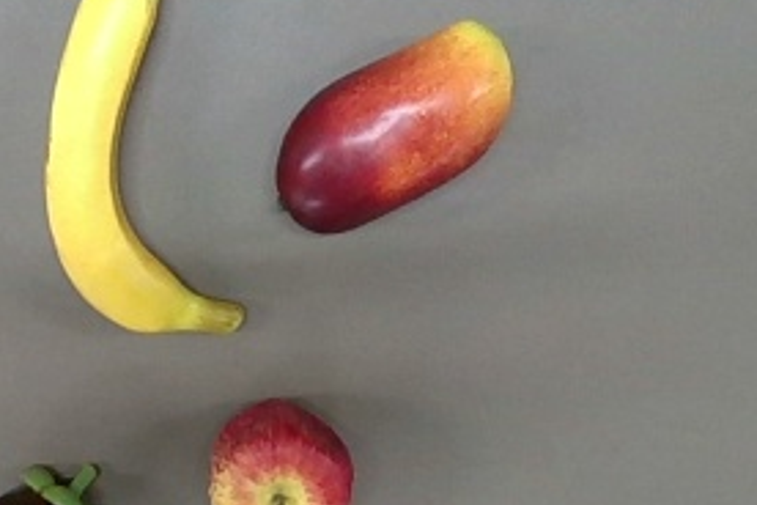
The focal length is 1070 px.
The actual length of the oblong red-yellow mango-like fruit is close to 11.6 cm.
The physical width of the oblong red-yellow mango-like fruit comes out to 6.3 cm.
